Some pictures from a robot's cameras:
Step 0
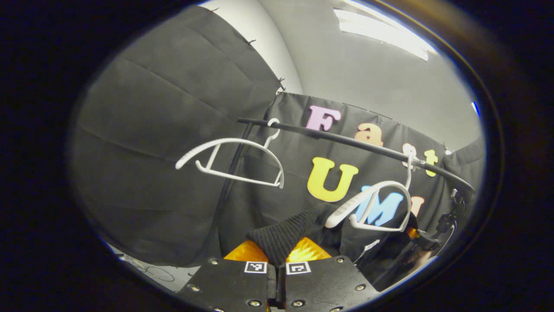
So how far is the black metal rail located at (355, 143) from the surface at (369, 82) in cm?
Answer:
~262.4 centimetres
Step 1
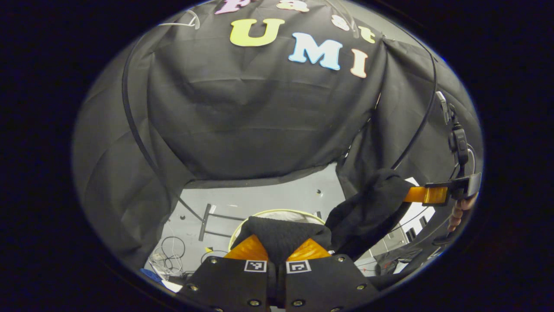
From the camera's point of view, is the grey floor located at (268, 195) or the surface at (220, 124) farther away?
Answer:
the grey floor located at (268, 195)
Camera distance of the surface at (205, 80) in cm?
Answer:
~54.8 centimetres
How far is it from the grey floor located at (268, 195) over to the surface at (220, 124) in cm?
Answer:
~74.8 centimetres
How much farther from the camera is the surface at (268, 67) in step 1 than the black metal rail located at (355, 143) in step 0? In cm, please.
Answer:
27.9 centimetres
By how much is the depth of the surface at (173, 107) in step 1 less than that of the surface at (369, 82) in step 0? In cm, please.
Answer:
116.7 centimetres
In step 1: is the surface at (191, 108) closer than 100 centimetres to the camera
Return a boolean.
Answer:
true
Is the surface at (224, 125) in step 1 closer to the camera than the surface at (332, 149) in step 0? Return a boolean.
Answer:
true
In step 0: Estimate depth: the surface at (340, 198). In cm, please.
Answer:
~82.5 centimetres
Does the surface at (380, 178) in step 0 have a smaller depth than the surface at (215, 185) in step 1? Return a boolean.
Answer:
true
